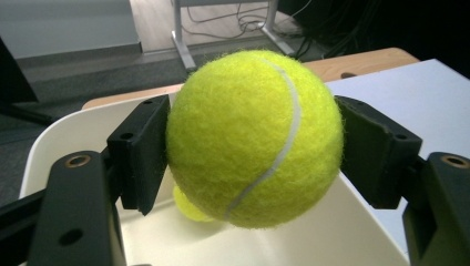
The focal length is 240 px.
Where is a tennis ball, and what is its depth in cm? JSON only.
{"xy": [255, 124], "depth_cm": 7.5}
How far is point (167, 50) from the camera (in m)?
1.75
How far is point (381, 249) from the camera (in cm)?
14.2
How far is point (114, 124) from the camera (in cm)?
19.7
